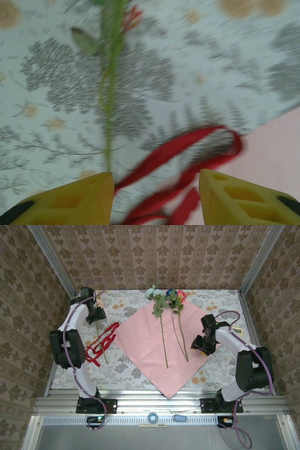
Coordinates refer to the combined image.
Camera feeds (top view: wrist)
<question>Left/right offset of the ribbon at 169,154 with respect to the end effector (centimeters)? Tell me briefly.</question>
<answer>I'd say 1.7 cm to the right.</answer>
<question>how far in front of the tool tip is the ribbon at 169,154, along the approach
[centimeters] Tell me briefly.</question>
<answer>Looks like 9.0 cm.</answer>
